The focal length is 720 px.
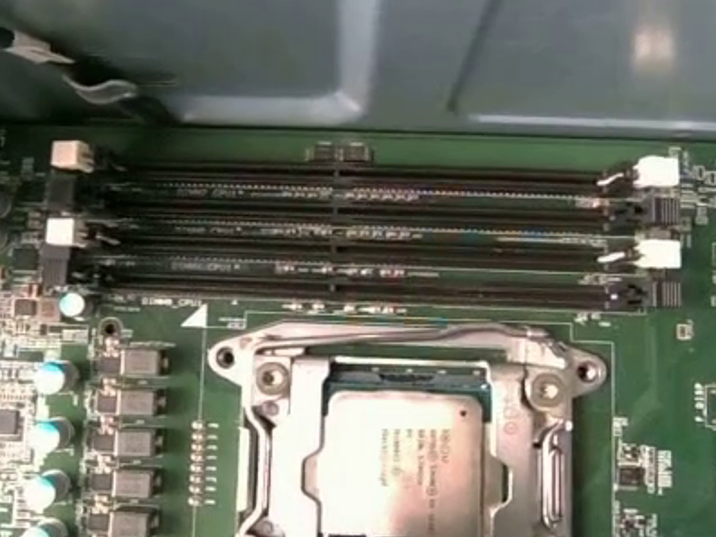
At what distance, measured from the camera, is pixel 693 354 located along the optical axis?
0.621 ft

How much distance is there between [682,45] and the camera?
145 mm

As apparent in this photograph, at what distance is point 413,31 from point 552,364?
0.092 metres

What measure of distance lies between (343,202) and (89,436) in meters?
0.092

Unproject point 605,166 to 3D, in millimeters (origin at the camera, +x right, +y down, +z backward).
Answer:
(65, -27, -193)

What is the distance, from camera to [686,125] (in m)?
0.189

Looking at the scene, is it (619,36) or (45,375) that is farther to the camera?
(45,375)

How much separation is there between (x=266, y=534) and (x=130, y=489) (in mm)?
36

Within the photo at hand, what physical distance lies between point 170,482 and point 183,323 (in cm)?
4.1

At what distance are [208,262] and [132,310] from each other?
0.024m

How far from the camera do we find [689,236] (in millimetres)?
193

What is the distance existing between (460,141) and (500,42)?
0.051 metres

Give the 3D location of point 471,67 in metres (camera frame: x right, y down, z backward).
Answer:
(0.025, -0.044, -0.157)

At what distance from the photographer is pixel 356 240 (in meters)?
0.190

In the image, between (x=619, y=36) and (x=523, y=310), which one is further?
(x=523, y=310)

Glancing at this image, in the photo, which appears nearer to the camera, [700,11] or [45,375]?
[700,11]

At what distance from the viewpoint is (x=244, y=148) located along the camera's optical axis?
194mm

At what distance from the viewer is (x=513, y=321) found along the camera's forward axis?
190mm

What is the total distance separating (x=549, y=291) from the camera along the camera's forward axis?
7.39 inches

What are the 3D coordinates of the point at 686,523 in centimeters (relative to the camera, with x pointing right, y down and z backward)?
(8.3, 6.5, -18.4)

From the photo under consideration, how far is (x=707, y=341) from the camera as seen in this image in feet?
0.623
